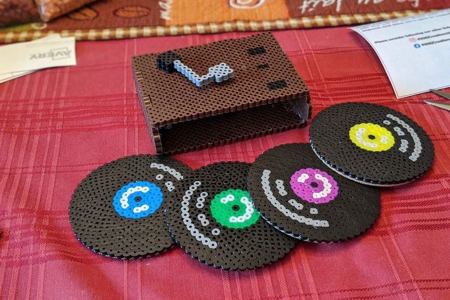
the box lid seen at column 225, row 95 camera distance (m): 0.571
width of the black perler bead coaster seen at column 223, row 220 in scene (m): 0.088
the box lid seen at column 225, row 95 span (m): 0.130
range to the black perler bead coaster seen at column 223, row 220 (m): 0.524
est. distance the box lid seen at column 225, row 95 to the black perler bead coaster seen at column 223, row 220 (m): 0.107
